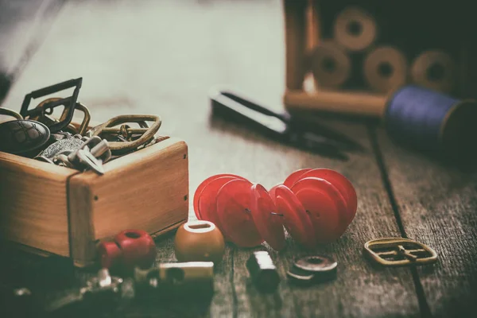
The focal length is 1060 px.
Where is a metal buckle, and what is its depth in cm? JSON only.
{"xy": [399, 252], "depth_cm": 43.9}
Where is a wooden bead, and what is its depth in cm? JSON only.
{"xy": [128, 250], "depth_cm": 41.1}
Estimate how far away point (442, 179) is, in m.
0.547
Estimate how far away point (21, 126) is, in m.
0.439
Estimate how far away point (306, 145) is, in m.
0.598
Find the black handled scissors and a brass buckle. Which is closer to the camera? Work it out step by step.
Black handled scissors: at (282, 125), depth ≈ 62.8 cm
Brass buckle: at (127, 132), depth ≈ 45.1 cm
Depths: 45.1 < 62.8
Answer: brass buckle
